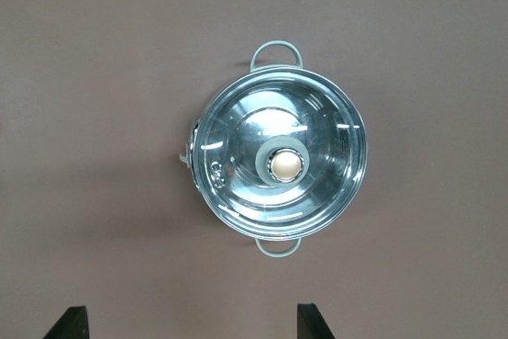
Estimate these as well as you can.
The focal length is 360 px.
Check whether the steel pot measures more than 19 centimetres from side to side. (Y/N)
Y

